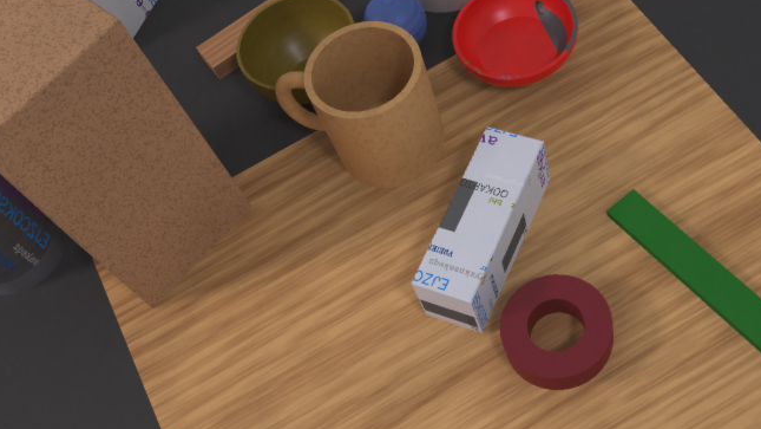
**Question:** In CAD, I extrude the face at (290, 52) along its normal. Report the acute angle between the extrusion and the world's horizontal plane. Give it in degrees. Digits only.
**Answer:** 50

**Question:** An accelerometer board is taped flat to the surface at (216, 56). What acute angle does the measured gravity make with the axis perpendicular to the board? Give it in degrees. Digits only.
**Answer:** 1

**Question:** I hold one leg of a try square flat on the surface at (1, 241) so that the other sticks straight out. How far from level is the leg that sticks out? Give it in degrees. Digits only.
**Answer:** 0

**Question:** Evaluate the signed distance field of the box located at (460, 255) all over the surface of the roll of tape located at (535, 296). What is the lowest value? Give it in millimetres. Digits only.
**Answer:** 11

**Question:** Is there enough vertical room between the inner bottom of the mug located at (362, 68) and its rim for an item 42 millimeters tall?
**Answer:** Yes.

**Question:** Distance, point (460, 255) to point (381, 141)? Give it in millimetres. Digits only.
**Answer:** 90

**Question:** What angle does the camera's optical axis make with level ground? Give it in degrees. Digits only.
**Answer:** 56

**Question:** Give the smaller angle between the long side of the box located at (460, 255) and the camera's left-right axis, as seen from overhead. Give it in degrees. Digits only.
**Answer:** 64

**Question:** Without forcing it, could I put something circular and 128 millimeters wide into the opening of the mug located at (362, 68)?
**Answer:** No.

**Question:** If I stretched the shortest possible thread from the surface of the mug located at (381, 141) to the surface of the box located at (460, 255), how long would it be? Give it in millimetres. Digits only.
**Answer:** 38

